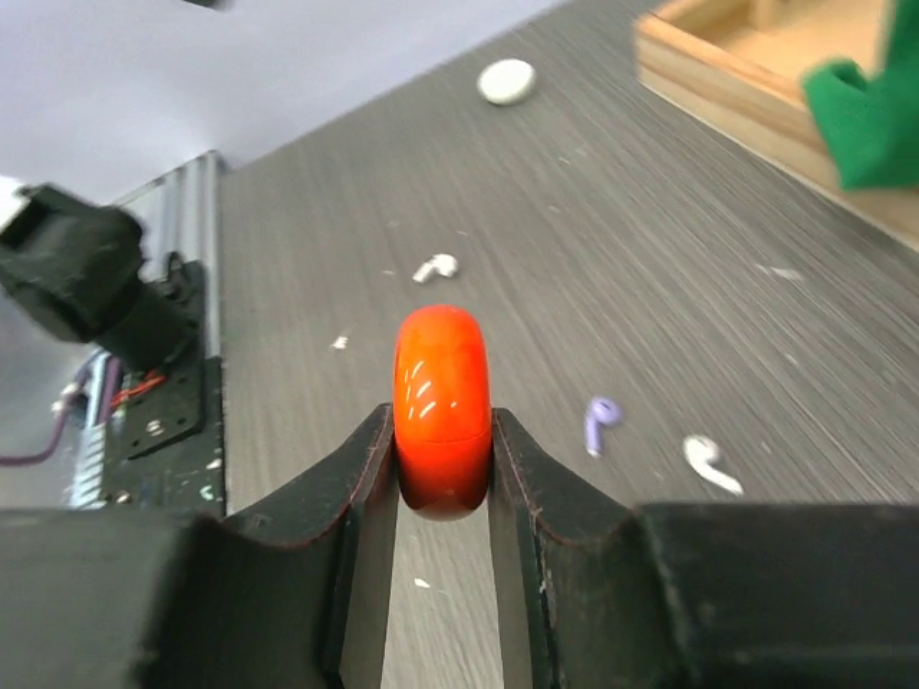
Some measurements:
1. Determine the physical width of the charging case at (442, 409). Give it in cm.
2.0 cm
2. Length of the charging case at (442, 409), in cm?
4.6 cm
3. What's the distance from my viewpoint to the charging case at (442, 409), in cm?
11.0 cm
